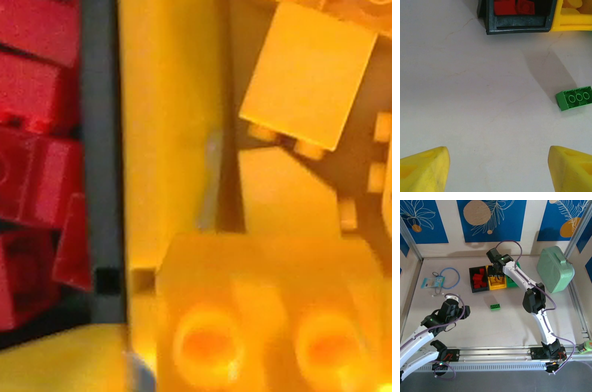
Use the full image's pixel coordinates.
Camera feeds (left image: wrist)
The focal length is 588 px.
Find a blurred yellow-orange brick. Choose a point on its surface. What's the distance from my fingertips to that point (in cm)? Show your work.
Where the fingertips would meet: at (281, 353), depth ≈ 9.4 cm
Blurred yellow-orange brick: at (269, 383), depth ≈ 8.8 cm
Forward = object depth − fingertip depth = 8.8 − 9.4 = -0.6 cm
Right of the fingertips ≈ -0.2 cm
Down from the fingertips ≈ 0.3 cm
Total distance = √(forward² + right² + down²) = √((-0.6)² + (-0.2)² + 0.3²) = 0.7 cm
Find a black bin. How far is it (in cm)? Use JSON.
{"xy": [94, 11], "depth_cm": 14.2}
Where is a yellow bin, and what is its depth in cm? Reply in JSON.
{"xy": [149, 87], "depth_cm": 14.0}
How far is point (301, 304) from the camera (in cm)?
8.8
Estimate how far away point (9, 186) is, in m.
0.206
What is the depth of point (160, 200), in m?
0.140
